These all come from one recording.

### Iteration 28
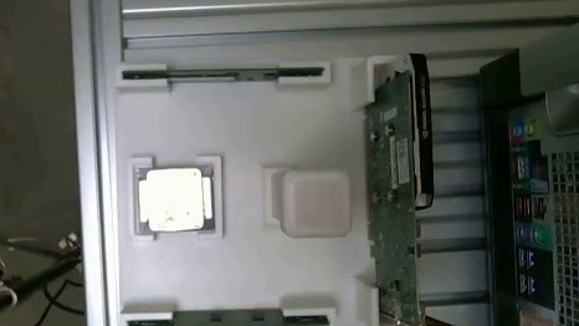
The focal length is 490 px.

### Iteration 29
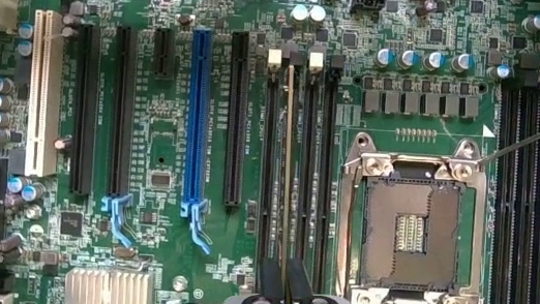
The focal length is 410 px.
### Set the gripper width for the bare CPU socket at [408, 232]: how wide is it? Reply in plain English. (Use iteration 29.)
Looks like 1.9 inches.

